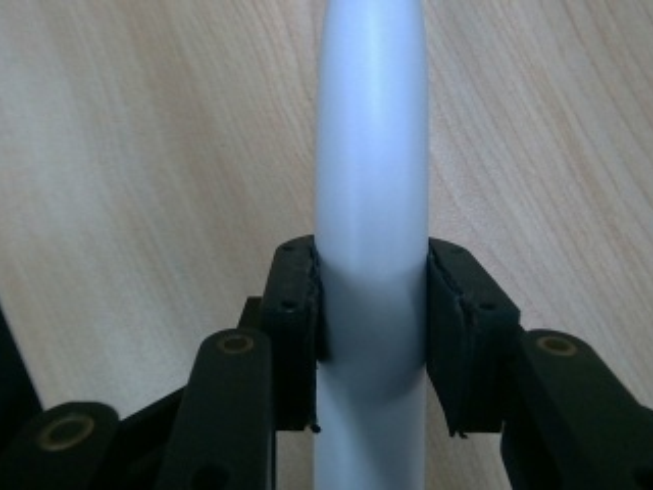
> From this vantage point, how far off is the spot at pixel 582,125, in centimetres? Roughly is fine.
Roughly 12 cm
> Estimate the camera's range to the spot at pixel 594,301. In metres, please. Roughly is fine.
Roughly 0.12 m
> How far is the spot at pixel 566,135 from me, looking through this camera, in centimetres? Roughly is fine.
Roughly 12 cm
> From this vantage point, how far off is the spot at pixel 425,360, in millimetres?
Roughly 95 mm
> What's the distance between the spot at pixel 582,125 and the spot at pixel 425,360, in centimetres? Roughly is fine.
Roughly 8 cm
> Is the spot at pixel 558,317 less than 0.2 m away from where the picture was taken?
Yes
